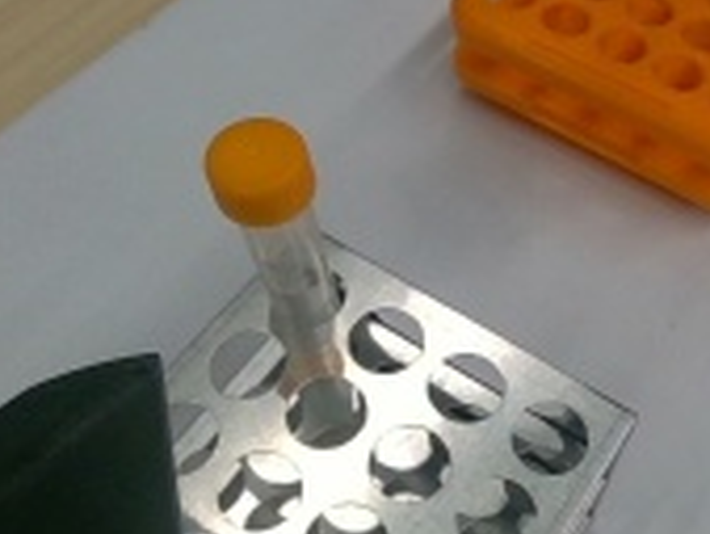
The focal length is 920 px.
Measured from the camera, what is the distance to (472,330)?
22.7 cm

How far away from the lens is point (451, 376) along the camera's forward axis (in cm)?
22.1

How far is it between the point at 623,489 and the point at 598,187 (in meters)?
0.12

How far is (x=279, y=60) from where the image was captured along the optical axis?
383 millimetres

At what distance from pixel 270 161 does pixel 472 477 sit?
0.08 m

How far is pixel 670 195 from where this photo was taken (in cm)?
33.4

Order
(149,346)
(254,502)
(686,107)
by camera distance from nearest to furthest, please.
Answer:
(254,502) < (686,107) < (149,346)

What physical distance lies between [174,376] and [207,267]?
10.8cm

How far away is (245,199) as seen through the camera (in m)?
0.19

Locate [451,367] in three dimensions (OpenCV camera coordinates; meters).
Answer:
(0.024, 0.025, 0.222)

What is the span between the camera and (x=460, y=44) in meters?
0.35

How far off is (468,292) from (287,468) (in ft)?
0.41

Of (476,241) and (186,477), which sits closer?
(186,477)

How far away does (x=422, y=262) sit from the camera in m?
0.33

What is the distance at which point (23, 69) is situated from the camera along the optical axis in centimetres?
41.9

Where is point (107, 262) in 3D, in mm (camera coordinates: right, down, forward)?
(-83, -1, 336)

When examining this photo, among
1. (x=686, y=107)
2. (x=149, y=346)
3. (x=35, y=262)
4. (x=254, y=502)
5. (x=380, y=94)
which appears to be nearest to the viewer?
(x=254, y=502)

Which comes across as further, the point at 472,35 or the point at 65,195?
the point at 65,195

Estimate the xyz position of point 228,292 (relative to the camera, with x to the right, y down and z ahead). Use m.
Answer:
(-0.041, 0.009, 0.325)

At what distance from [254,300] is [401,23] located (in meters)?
0.20

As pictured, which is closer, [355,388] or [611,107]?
[355,388]

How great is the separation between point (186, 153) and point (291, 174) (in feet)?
0.58

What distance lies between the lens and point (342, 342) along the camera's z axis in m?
0.23
